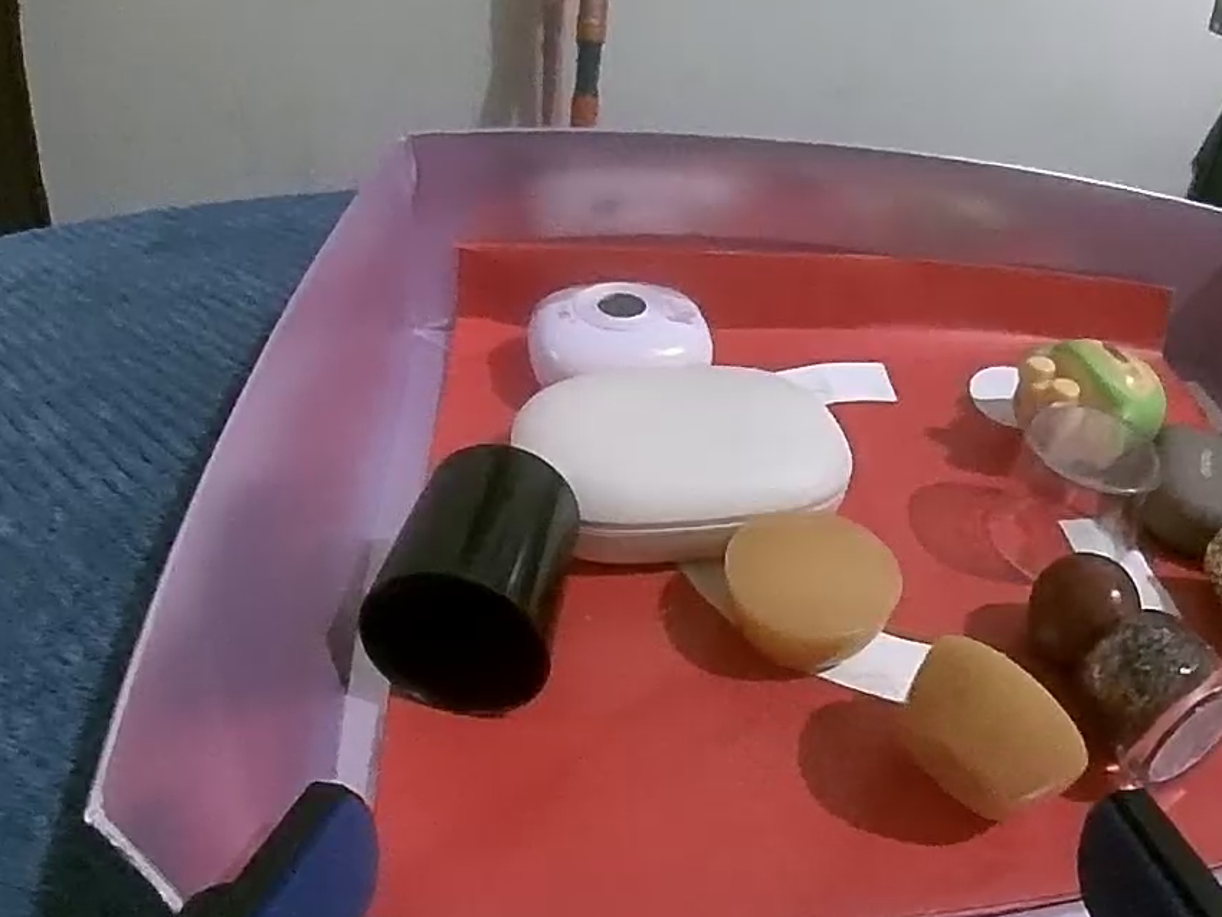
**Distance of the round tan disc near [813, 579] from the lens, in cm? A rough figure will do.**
Close to 18 centimetres.

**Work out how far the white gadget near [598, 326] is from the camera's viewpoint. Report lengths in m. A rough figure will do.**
Maybe 0.23 metres.

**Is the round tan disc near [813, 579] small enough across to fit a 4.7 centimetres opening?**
yes

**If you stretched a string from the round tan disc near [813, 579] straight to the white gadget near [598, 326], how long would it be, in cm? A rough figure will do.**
Looks like 10 centimetres.

